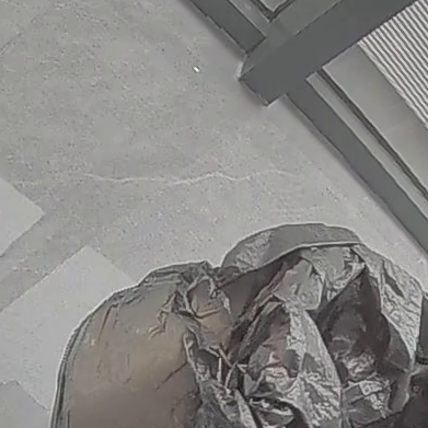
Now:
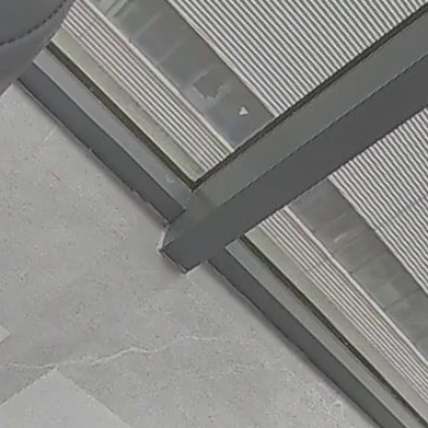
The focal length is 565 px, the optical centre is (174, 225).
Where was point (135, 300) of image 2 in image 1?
[216, 124]
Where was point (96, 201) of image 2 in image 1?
[168, 21]
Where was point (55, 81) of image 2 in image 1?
out of view
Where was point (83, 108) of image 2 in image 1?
out of view
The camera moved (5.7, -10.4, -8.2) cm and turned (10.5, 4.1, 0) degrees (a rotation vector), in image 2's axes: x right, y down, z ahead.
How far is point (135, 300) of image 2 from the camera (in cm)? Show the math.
Same point in image 1: (216, 124)
Lens distortion: small
Corrected for the turn = (216, 124) rotated by (-10.5, -4.1, 0) degrees = (175, 229)
Disparity in y = 229 − 300 = -71 px
Pixels from centre = 229 − 225 = 4 px
Depth = (focal length × move down − pixels from centre × move ahead) / disparity = (565 × (-10.4) − 4 × (-8.2)) / (-71) = (-5876 − (-32.8)) / (-71) = -5843.2 / (-71) = 82.3 cm
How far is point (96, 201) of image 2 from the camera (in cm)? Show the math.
Same point in image 1: (168, 21)
Lens distortion: too large to triangulate
Depth ≈ 87.5 cm
